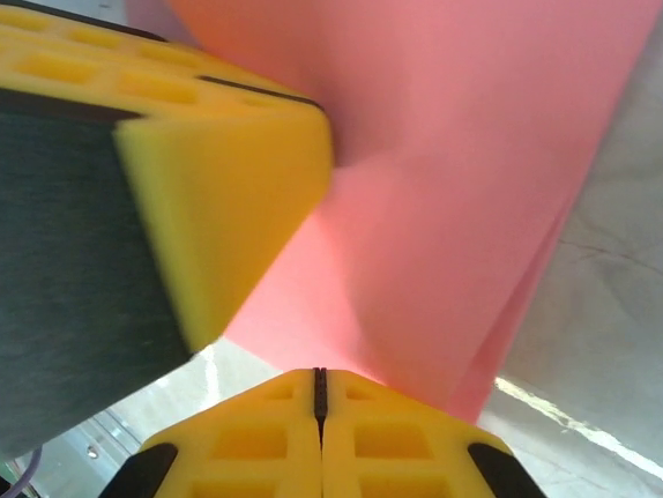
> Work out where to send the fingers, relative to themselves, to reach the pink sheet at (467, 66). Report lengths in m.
right 0.020 metres, up 0.064 metres, back 0.000 metres
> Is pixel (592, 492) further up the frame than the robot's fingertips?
no
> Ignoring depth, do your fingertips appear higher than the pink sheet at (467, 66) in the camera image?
no
